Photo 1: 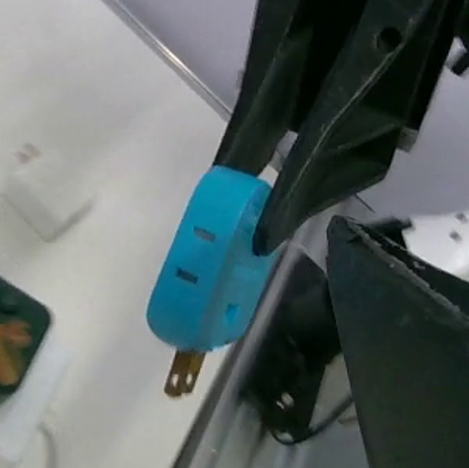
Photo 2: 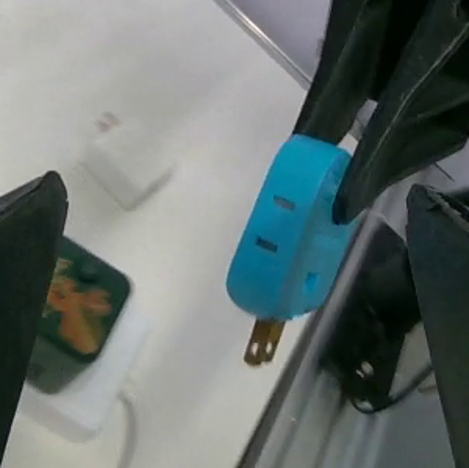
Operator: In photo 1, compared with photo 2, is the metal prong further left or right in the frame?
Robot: left
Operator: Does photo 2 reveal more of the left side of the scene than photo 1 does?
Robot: yes
